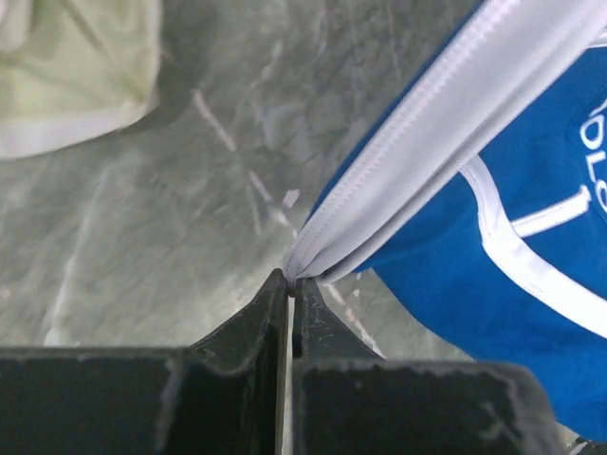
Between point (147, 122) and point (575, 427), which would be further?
point (575, 427)

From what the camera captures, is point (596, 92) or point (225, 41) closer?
point (225, 41)

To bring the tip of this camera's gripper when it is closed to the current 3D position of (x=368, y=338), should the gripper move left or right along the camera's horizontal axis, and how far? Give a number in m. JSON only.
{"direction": "right", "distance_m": 0.038}

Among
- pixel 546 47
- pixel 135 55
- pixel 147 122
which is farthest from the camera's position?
pixel 147 122

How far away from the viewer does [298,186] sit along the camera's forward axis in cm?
19.3

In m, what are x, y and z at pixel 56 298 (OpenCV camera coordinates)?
(-0.104, 0.030, 0.173)

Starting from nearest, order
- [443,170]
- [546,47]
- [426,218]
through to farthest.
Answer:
1. [546,47]
2. [443,170]
3. [426,218]

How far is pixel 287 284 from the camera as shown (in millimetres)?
126

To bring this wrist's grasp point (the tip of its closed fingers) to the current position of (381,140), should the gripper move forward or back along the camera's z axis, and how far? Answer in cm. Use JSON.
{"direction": "back", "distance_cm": 4.6}

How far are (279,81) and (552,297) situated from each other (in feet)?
0.59

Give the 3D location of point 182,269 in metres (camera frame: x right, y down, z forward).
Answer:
(-0.054, 0.019, 0.185)

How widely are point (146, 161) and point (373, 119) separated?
106 mm

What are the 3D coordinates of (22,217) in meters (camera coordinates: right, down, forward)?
(-0.113, -0.004, 0.165)

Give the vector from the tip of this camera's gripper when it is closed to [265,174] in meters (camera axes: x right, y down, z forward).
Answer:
(-0.014, -0.042, 0.039)

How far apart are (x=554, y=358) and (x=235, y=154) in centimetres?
20.2

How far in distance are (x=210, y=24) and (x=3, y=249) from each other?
0.409 ft

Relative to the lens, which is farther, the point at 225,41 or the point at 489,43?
the point at 225,41

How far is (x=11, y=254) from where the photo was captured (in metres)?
0.17

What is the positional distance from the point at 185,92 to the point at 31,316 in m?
0.11

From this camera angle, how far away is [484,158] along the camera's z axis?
0.679ft

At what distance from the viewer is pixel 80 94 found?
15.8 cm

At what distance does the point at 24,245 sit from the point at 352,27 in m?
0.17

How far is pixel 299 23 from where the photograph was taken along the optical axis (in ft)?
0.59

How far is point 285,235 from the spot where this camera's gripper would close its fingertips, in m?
0.05

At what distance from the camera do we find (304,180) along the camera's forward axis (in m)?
0.19

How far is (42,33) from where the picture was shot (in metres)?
0.15

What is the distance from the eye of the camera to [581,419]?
0.724 ft
